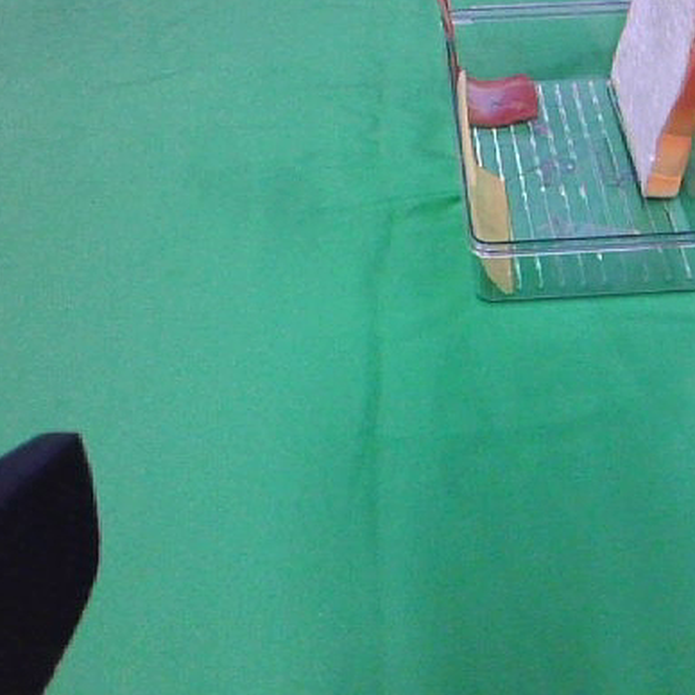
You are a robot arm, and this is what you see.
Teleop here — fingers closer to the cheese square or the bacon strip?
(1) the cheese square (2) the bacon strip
(1)
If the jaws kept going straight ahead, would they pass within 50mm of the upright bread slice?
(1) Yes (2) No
(2)
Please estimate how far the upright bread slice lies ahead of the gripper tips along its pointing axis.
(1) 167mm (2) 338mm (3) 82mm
(2)
